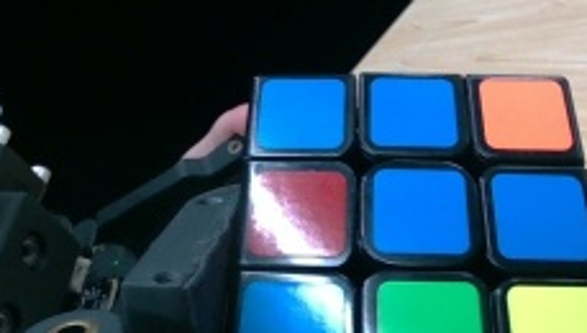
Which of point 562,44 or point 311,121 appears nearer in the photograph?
point 311,121

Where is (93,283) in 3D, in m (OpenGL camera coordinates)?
(-0.052, -0.031, -0.154)

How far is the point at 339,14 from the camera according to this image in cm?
113.4

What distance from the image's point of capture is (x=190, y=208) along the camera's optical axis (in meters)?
0.09

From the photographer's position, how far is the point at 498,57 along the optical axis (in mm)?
414

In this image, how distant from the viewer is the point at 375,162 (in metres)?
0.09

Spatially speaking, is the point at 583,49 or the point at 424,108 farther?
the point at 583,49

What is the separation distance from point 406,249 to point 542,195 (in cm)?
2.4

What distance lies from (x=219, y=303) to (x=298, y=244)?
0.01 meters

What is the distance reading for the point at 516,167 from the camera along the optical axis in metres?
0.09

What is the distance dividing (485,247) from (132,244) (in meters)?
0.12

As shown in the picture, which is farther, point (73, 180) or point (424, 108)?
point (73, 180)

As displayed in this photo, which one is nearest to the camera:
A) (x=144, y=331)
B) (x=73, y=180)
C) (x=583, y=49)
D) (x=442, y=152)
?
(x=144, y=331)

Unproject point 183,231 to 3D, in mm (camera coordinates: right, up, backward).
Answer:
(-15, -9, -81)

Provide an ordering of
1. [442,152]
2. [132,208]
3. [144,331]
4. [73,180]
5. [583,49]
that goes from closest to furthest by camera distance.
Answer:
1. [144,331]
2. [442,152]
3. [132,208]
4. [583,49]
5. [73,180]

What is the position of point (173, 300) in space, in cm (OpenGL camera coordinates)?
(-1.4, -1.6, -6.7)

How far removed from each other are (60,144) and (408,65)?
0.55 metres

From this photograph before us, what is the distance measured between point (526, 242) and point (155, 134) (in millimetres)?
881

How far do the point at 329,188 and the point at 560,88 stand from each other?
0.145 ft

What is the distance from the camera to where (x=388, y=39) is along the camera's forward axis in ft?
1.87

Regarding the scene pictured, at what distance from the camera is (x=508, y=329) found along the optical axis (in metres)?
0.07

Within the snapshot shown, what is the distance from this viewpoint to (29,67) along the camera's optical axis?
0.80 metres

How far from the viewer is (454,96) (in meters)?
0.09
